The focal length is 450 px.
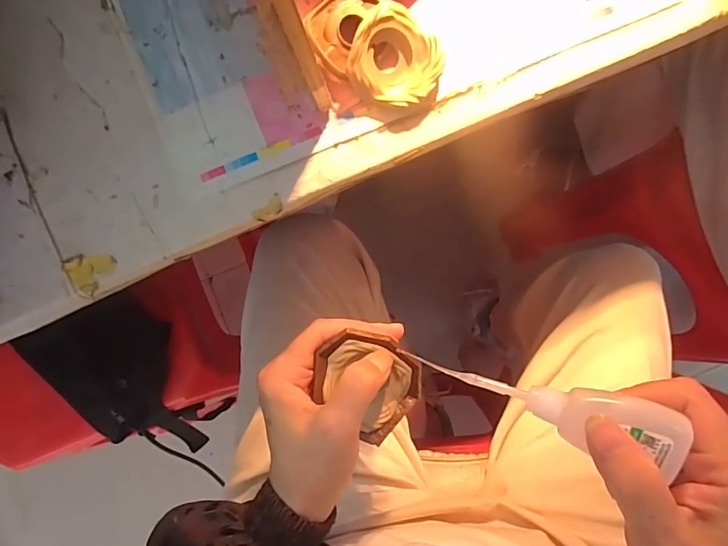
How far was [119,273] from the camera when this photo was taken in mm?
260

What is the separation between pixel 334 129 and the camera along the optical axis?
10.20 inches

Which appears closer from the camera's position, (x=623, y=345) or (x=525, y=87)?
(x=525, y=87)

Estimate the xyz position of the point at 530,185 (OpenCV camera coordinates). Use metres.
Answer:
(0.326, -0.171, 0.878)

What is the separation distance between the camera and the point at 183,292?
528 mm

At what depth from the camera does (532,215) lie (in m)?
0.89

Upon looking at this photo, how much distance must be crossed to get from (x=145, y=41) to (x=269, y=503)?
0.905ft

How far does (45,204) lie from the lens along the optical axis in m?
0.26

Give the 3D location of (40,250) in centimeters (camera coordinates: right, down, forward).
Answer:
(-18.6, -1.3, 25.8)

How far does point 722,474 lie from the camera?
184mm

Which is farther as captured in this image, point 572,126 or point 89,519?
point 89,519

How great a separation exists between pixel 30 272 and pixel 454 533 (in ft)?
1.04

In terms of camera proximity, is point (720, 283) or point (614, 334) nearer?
point (614, 334)

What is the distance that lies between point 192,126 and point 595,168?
27.37 inches

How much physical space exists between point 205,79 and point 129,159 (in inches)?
2.52

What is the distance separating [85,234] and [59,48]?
0.11 meters

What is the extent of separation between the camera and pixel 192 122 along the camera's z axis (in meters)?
0.26

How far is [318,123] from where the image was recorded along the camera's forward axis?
26.1 centimetres

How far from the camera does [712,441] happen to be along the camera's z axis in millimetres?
187

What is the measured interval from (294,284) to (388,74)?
0.20 meters

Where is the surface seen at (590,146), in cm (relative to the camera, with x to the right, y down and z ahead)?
(37.8, -21.1, 75.3)

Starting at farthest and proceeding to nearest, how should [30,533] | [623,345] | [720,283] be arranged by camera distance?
[30,533] > [720,283] > [623,345]

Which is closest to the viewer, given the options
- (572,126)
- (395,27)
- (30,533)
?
(395,27)
